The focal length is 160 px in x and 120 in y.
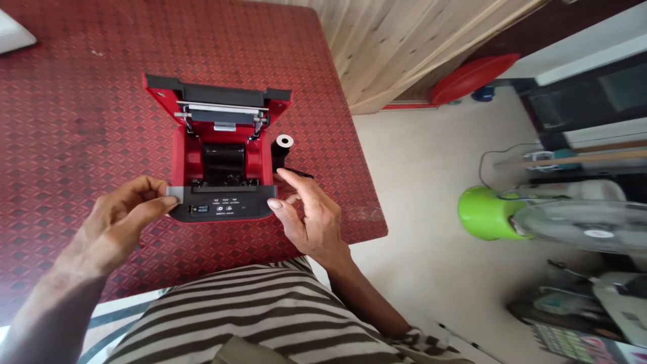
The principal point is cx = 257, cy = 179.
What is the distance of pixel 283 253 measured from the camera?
28.7 cm

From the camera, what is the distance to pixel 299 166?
12.55 inches

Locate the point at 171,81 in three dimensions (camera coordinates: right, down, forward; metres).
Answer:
(-0.067, -0.102, 0.127)

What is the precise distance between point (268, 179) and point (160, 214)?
12.6cm

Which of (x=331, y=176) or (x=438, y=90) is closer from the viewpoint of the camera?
(x=331, y=176)

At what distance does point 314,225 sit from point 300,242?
0.034m

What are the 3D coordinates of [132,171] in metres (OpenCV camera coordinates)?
(-0.198, -0.018, 0.258)

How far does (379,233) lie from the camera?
33.0 cm

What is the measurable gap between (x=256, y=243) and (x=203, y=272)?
0.098m

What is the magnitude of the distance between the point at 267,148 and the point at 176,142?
0.366 ft

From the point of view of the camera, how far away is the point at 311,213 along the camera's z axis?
17.5 cm

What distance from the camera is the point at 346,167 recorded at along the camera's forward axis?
340 millimetres

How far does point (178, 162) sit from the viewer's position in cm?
18.9

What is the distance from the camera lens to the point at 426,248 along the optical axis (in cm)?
138.7

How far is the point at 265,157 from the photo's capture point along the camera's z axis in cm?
21.3

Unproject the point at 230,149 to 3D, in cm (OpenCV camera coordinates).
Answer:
(-3.8, -5.7, 22.9)

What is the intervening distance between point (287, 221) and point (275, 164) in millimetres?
150

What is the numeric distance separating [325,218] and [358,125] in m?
1.451

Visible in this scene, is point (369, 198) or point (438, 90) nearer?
point (369, 198)

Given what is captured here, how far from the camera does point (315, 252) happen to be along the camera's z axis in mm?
190
